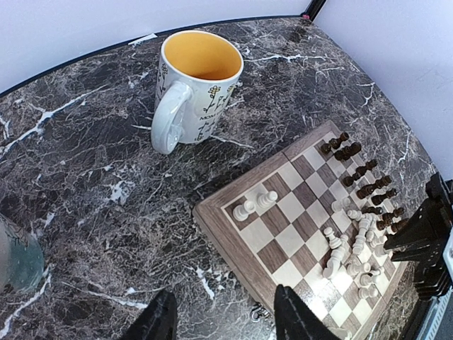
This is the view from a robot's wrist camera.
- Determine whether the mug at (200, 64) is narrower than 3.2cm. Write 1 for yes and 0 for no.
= 0
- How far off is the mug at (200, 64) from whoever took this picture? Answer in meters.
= 0.274
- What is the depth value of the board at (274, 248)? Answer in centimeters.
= 26.3
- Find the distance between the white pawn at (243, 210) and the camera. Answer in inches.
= 10.1
